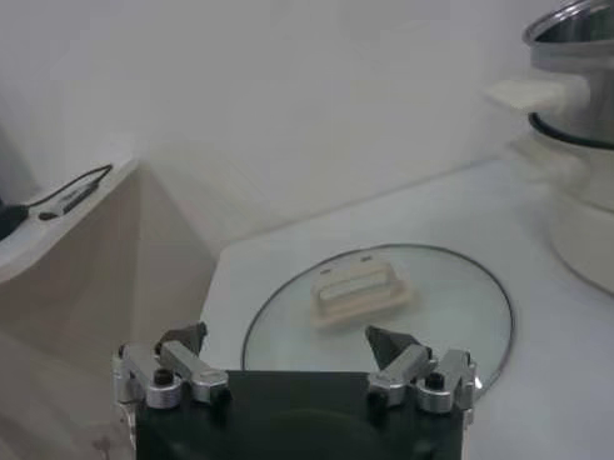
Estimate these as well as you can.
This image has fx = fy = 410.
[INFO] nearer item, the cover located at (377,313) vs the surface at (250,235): The cover located at (377,313)
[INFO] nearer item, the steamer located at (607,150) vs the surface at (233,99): The steamer located at (607,150)
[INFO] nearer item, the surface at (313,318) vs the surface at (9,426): The surface at (313,318)
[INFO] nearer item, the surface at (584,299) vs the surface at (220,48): The surface at (584,299)
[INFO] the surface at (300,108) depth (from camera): 0.637 m
